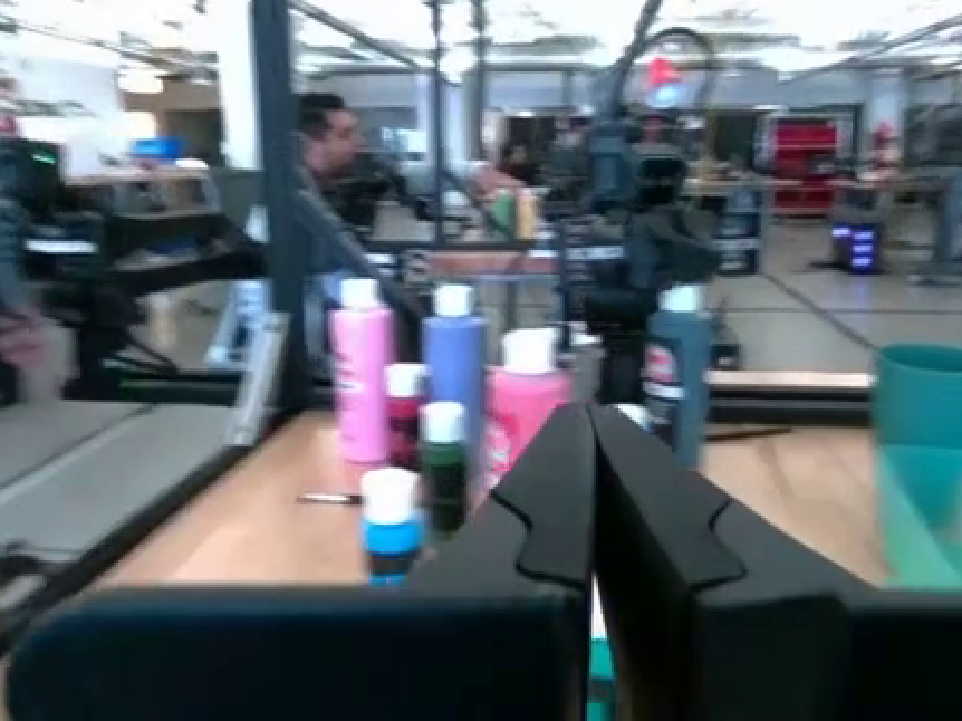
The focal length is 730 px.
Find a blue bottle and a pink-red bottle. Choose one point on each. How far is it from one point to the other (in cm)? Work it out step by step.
Blue bottle: at (679, 327), depth ≈ 60.4 cm
Pink-red bottle: at (362, 322), depth ≈ 62.9 cm
Gap in the image plane ≈ 27.0 cm
Depth gap = 62.9 - 60.4 = 2.5 cm
Total distance = sqrt(gap in the image plane^2 + depth gap^2) = sqrt(27.0^2 + 2.5^2) = 27.1 cm
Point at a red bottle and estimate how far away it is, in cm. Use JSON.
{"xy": [402, 373], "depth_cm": 59.6}
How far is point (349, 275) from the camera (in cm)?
80.2
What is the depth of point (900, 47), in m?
5.081
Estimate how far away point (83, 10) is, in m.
4.251
